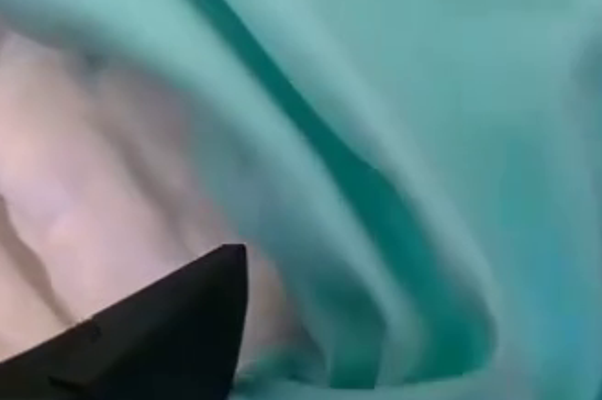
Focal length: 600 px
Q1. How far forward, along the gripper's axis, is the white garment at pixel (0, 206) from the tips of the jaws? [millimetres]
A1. approx. 34 millimetres

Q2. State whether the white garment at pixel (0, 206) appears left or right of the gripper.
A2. left

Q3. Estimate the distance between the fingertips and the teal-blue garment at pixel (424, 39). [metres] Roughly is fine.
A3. approx. 0.04 metres

